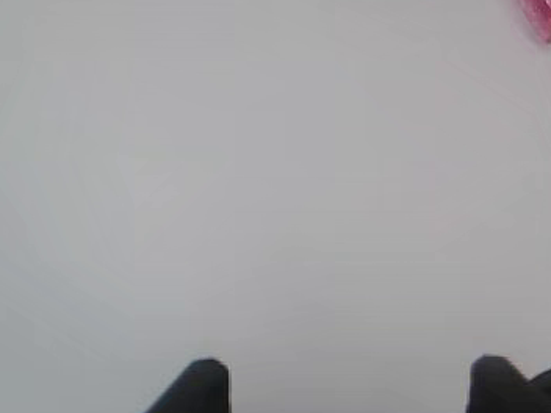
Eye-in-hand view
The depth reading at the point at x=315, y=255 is 13.8 inches.
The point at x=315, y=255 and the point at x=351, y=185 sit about 1.5 inches from each other.
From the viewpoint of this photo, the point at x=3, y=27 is 14.1 inches away.
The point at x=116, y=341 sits 13.4 inches from the camera.
